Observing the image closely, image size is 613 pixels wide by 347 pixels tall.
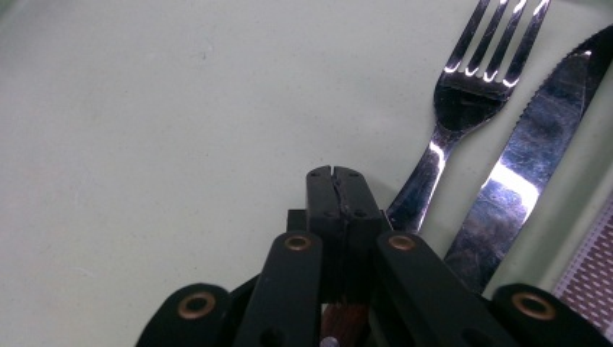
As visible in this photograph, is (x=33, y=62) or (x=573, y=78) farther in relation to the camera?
(x=33, y=62)

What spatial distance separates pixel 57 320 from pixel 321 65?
0.524 ft

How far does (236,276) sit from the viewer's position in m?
0.117

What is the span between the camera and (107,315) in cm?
12.9

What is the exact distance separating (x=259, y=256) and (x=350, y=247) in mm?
51

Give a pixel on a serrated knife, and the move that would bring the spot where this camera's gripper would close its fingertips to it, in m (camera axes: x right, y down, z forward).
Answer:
(534, 158), offset (0.060, -0.011, -0.019)

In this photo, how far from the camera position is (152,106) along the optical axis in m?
0.162

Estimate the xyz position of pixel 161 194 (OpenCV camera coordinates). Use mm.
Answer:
(-65, 10, 141)

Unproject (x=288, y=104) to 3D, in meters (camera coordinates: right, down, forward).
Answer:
(-0.008, -0.029, 0.135)

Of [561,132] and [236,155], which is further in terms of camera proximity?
[236,155]

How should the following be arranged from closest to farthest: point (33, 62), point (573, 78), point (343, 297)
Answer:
1. point (343, 297)
2. point (573, 78)
3. point (33, 62)

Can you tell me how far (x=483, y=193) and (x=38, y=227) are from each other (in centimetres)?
20.2

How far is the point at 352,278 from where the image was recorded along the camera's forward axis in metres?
0.076

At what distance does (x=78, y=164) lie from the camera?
16.5 centimetres

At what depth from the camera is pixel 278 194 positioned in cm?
12.3

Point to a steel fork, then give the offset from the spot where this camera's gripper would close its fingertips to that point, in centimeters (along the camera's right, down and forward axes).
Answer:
(469, 93), offset (4.9, -3.5, -0.2)

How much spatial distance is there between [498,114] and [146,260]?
146 mm

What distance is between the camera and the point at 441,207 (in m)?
0.102

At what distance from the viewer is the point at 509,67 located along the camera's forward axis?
10.9cm
